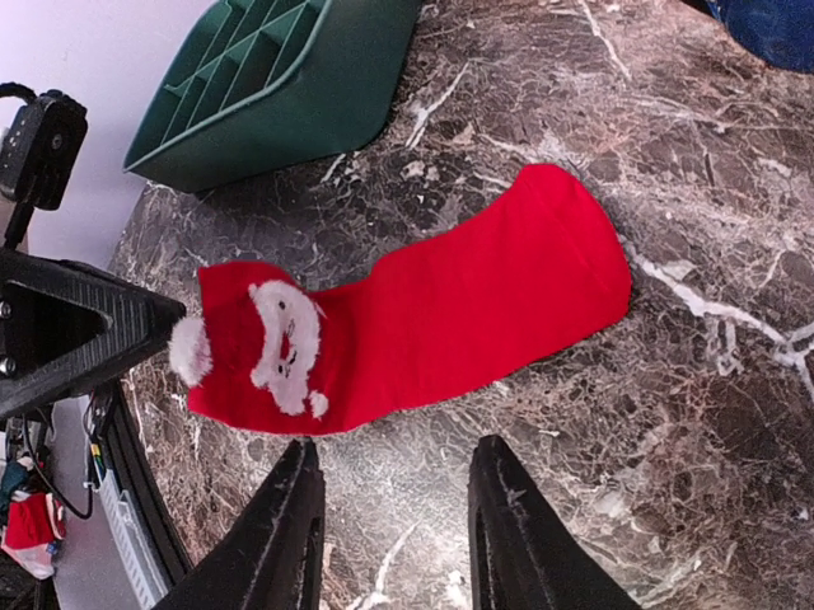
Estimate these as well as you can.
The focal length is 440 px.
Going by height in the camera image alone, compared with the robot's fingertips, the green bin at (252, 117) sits higher.
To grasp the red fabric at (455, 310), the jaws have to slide right.
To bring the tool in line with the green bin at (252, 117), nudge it left.
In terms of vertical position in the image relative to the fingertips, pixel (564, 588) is further down.
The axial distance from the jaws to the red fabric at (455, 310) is 114 mm.
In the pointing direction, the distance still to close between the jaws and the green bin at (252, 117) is 214 mm.
